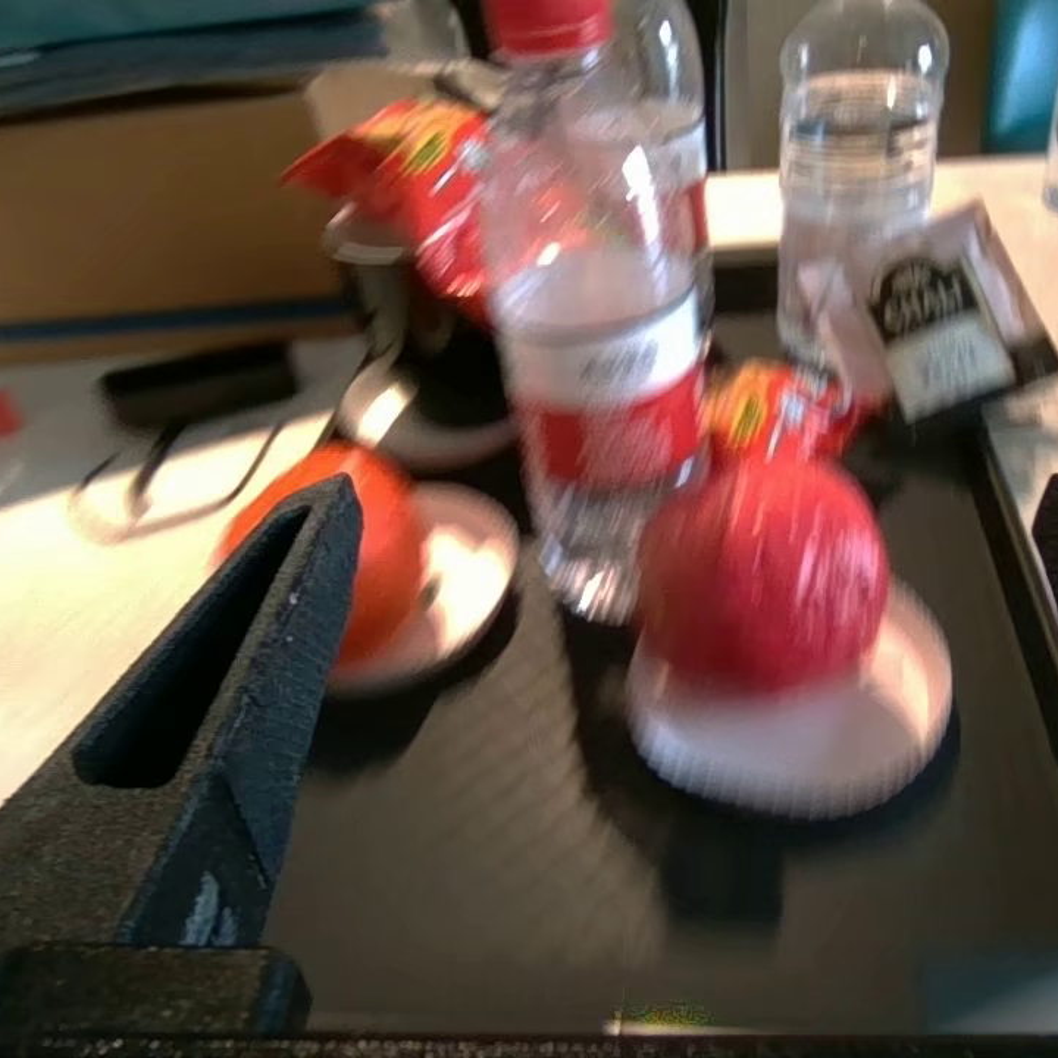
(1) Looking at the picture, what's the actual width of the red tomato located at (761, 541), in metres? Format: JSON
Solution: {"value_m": 0.076}
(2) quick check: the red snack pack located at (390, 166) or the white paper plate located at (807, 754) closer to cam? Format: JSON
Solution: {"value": "white paper plate"}
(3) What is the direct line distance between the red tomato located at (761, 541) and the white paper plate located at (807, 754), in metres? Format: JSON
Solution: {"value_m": 0.083}
